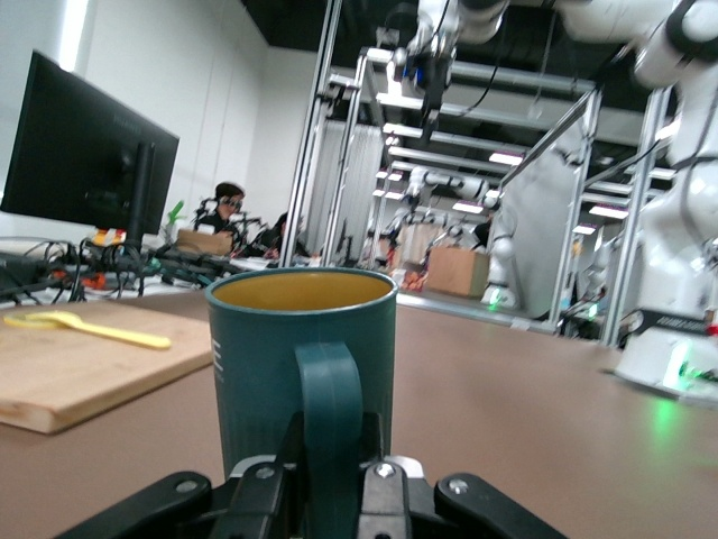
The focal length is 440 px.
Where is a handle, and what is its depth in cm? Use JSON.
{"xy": [328, 367], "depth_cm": 13.2}
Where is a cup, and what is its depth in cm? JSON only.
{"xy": [303, 336], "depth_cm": 14.1}
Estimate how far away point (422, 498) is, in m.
0.113
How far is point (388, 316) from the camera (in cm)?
16.0
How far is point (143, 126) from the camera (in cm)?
113.7
